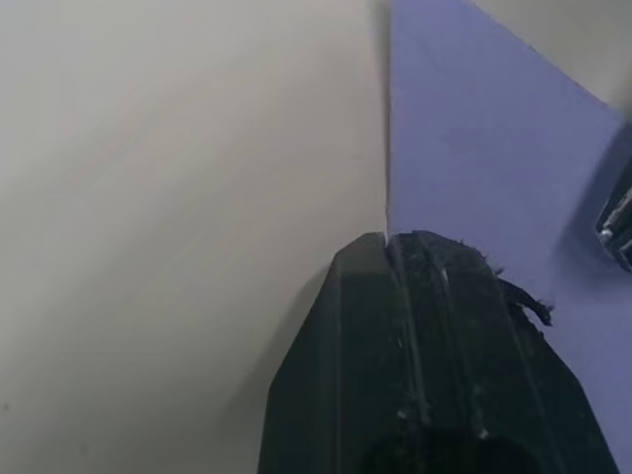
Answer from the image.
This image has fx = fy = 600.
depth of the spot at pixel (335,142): 4 in
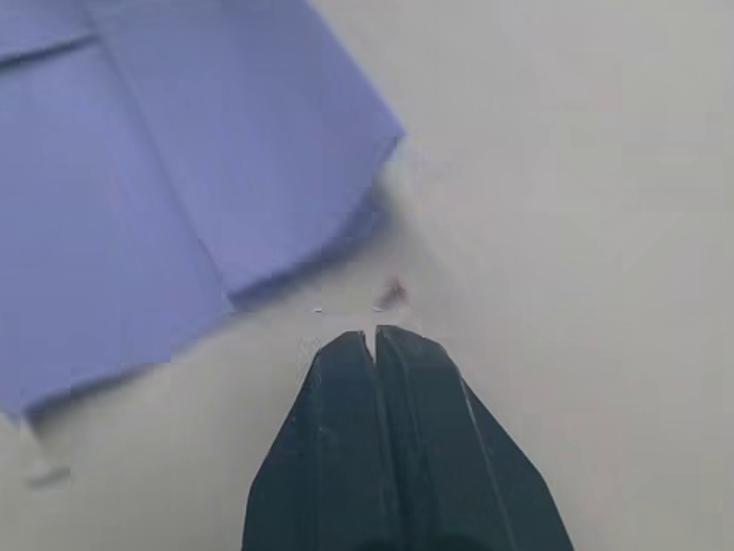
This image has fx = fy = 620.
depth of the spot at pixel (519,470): 3 in
